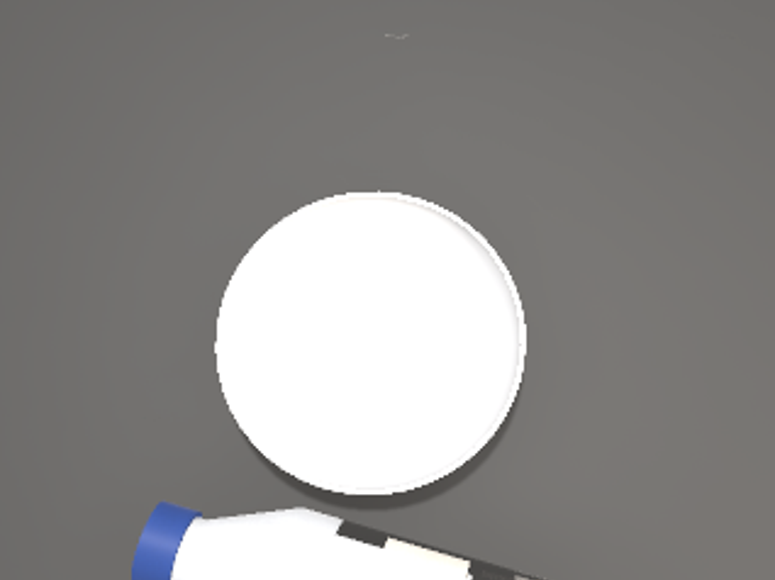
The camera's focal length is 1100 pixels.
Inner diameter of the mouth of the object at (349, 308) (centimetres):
11 centimeters
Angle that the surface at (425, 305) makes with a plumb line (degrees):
90°
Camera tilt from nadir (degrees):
15°
